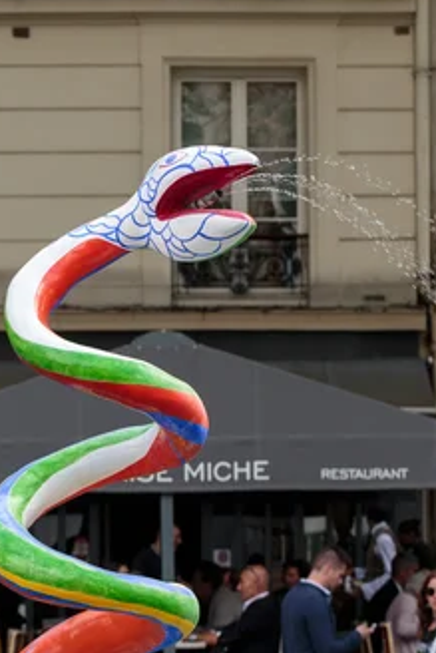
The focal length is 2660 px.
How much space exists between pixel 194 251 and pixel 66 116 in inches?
652

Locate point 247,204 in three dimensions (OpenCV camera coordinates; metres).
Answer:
(0.28, -1.16, 25.22)

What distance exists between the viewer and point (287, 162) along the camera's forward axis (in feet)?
80.8

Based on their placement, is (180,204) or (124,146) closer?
(180,204)

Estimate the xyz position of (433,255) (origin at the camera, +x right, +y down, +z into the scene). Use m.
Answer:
(1.98, -0.65, 24.57)

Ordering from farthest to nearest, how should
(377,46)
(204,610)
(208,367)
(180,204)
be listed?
1. (377,46)
2. (204,610)
3. (208,367)
4. (180,204)

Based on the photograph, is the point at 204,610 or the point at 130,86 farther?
the point at 130,86

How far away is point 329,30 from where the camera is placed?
82.7ft

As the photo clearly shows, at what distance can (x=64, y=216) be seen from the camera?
25328mm

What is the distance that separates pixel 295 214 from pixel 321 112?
997 mm

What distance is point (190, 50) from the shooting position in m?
25.2

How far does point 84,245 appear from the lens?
934 centimetres

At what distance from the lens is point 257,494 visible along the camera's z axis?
72.5 ft

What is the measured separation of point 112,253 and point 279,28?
16.1 m

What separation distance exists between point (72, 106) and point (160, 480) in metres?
9.84

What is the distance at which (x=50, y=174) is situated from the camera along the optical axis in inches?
997

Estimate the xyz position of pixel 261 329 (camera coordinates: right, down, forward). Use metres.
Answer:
(0.41, 0.03, 24.78)

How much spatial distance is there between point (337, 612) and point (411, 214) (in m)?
6.42

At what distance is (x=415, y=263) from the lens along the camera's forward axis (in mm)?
24821

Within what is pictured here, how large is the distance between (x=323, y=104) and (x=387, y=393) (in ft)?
9.73

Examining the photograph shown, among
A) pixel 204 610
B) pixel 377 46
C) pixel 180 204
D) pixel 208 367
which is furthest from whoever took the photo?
pixel 377 46

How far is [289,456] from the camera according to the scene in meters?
16.2

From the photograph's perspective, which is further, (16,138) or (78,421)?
(16,138)
